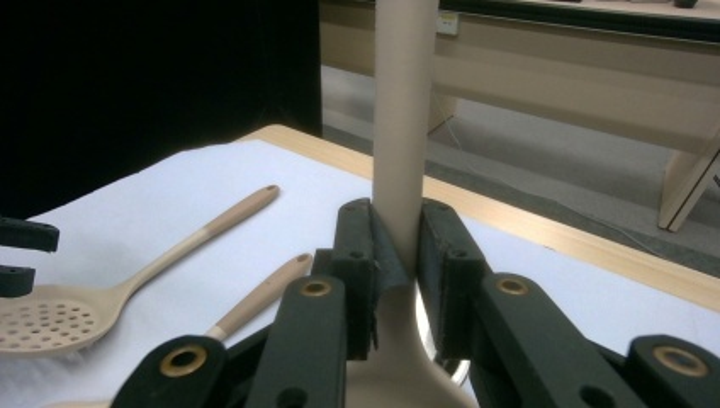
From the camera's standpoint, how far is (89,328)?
0.314 meters

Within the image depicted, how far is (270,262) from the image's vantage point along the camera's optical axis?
0.400 m

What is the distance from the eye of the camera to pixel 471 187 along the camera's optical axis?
5.521 ft

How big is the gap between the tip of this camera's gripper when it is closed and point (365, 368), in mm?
40

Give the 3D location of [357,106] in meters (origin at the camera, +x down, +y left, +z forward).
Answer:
(-0.608, 0.013, 2.300)

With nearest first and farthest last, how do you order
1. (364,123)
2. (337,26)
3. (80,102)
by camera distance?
(80,102) < (337,26) < (364,123)

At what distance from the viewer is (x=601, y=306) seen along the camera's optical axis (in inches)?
13.87

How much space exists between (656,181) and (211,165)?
2.007 meters

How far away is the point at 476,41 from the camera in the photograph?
1493 mm

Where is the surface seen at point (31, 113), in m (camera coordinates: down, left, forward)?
(-0.206, 0.743, 0.830)

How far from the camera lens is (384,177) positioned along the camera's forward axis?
0.091m

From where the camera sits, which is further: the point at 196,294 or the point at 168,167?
the point at 168,167

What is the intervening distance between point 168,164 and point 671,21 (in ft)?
3.484

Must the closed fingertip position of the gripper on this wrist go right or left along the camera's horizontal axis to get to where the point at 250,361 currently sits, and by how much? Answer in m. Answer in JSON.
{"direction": "left", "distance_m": 0.028}

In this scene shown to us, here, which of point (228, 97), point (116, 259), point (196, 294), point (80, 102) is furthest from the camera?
point (228, 97)

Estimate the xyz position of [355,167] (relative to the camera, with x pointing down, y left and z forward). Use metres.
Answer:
(-0.058, 0.006, 0.586)

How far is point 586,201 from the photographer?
1.613 meters

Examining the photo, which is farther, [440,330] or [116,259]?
[116,259]

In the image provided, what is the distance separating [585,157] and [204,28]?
184.7 centimetres

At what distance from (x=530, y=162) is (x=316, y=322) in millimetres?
2017

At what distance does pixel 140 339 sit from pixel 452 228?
1.111ft

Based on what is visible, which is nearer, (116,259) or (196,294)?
(196,294)

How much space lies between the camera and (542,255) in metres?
0.407

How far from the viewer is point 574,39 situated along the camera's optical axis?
1.311 meters

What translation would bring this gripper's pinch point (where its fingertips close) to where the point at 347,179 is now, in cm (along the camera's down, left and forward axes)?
(-4.2, 2.7, 42.0)

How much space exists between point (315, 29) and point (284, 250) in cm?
111.7

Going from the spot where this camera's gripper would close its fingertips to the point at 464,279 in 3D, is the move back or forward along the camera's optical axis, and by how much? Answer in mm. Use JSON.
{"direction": "back", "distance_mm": 37}
